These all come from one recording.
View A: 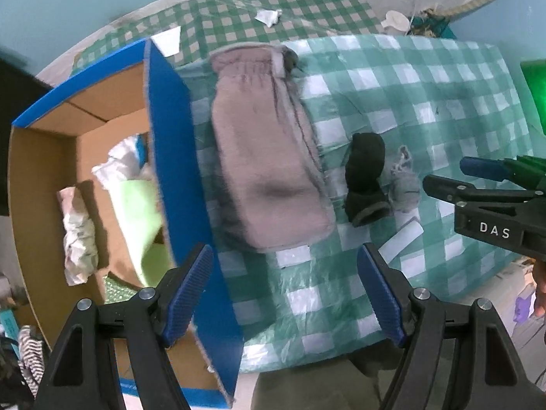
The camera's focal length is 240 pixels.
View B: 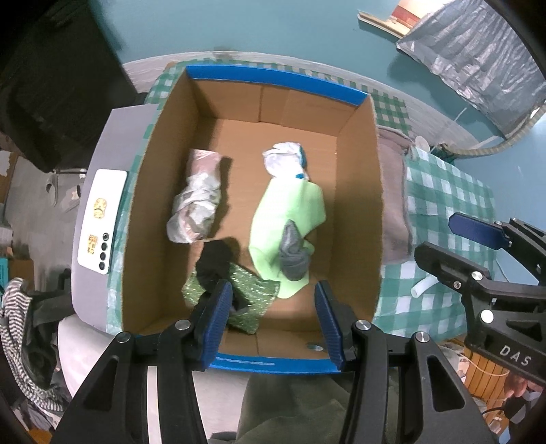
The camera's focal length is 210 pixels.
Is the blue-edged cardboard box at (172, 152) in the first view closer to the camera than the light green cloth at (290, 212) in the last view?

Yep

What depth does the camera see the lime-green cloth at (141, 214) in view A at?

19.5 centimeters

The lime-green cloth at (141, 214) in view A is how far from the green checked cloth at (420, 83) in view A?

36.8 centimeters

